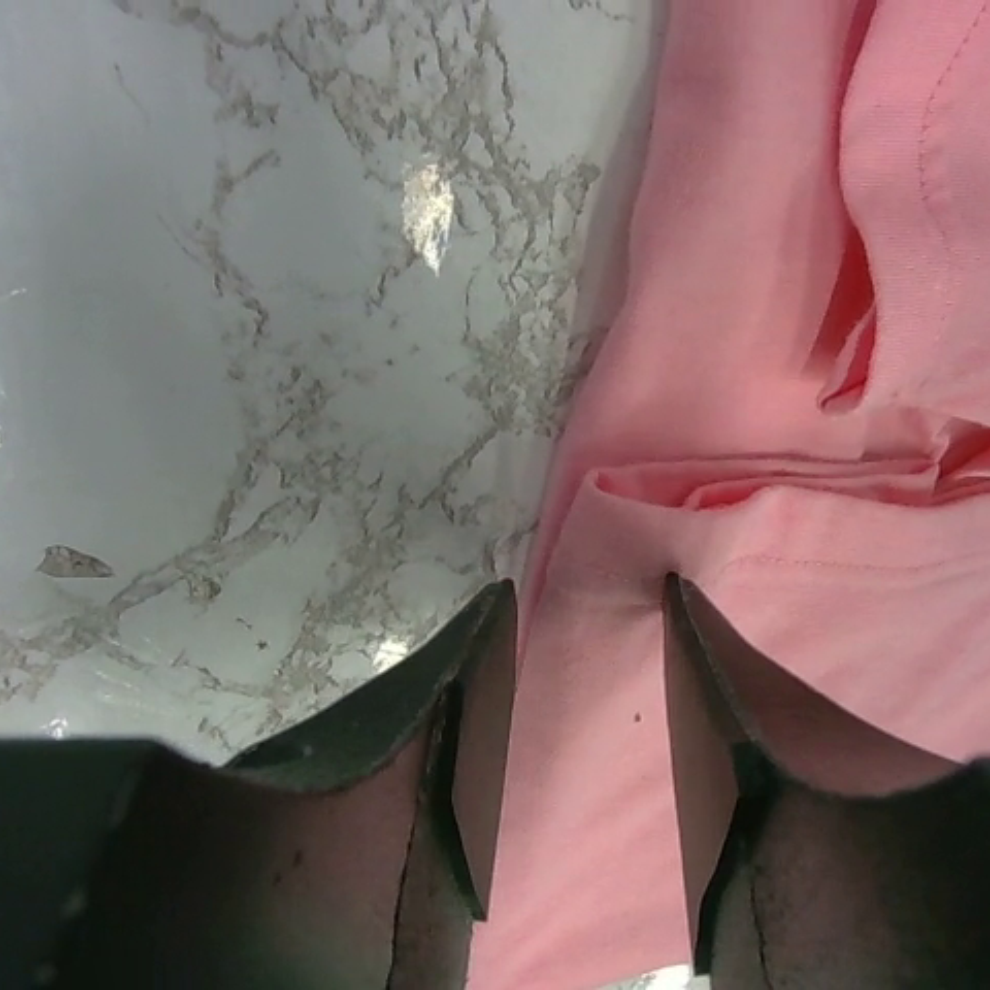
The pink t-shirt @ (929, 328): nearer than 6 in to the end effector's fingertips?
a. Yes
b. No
a
